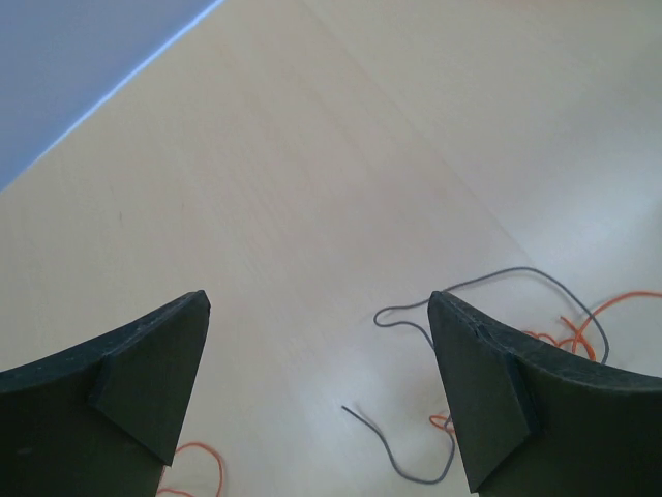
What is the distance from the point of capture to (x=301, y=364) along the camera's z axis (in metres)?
0.315

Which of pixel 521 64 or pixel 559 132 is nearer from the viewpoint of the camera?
pixel 559 132

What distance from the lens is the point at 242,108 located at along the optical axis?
404 mm

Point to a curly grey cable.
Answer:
(417, 479)

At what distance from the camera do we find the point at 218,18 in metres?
0.451

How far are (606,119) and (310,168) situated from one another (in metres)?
0.230

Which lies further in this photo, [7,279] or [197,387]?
[7,279]

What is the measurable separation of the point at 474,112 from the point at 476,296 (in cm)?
14.9

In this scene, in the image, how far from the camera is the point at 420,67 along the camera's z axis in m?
0.350

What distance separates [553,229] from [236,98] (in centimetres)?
31.7

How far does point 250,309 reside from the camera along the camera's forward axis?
1.123ft

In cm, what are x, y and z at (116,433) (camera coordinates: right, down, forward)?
(-4.8, 3.9, 8.8)

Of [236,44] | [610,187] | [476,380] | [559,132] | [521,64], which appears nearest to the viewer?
[476,380]

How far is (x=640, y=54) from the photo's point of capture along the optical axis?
293 mm

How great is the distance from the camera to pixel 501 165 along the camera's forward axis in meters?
0.306

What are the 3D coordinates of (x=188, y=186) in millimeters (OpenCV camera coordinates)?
(-144, -67, 400)

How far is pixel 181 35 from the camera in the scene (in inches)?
18.28

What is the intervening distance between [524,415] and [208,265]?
12.91 inches
